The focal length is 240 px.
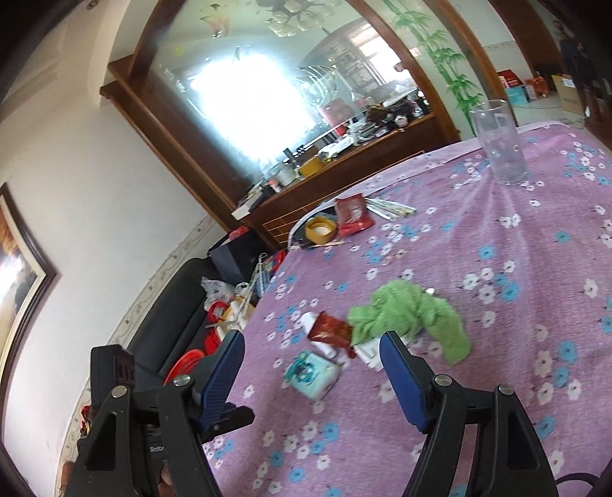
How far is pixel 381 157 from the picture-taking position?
0.755 metres

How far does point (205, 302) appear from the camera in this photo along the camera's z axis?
1366 millimetres

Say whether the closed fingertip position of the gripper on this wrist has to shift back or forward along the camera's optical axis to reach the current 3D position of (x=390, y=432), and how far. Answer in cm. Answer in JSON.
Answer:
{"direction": "forward", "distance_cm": 6.1}

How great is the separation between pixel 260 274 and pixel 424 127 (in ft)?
3.569

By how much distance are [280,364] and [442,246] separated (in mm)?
328

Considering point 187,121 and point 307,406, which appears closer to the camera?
point 307,406

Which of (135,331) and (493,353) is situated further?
(135,331)

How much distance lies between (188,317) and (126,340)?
52.7 centimetres

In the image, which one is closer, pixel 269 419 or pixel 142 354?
pixel 269 419

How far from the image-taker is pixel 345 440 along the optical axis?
0.691 feet

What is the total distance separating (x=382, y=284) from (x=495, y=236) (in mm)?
198

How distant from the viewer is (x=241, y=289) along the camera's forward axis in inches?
50.41

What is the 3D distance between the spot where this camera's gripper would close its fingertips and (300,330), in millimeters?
287

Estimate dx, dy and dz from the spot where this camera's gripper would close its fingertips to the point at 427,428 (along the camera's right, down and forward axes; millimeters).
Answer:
(37, 15, -73)

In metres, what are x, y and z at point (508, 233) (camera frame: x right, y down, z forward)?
(0.285, -0.052, 0.245)

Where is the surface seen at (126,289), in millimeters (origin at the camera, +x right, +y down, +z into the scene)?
(-1237, 132, 1230)

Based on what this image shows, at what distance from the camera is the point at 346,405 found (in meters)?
0.248

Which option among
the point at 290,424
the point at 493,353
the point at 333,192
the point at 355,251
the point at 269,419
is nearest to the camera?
the point at 493,353

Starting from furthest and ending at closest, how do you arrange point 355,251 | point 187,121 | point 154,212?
point 154,212
point 187,121
point 355,251

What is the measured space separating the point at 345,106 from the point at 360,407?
3.482 ft

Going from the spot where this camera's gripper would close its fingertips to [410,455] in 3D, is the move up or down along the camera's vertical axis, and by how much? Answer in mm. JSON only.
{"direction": "down", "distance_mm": 141}

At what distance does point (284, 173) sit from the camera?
1072 millimetres

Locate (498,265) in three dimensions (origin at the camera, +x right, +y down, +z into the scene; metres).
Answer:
(0.244, -0.005, 0.233)

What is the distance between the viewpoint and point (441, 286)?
0.281m

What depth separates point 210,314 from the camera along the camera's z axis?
1241 mm

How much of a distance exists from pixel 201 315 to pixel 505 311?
145.3 centimetres

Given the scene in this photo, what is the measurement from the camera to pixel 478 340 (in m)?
0.196
